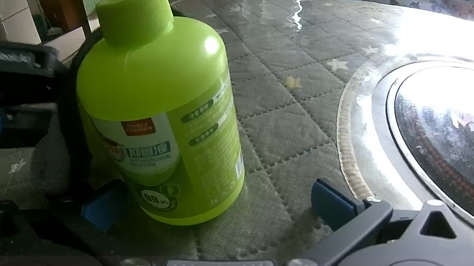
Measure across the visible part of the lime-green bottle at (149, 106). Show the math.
Physical span ≈ 6.7 cm
Edges: (86, 117), (232, 94)
Span in the image = √((232 - 86)² + (117 - 94)²) = 148 px
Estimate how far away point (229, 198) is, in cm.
16.0
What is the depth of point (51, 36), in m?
3.74
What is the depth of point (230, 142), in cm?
14.1
